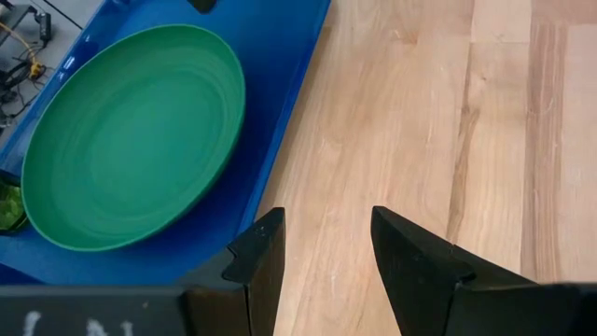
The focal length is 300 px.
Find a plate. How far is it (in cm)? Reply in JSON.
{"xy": [137, 130], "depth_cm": 34.0}
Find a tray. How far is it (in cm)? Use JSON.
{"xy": [270, 28], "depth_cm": 36.2}
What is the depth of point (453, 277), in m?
0.059
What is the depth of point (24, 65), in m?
2.145
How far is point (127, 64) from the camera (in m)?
0.357
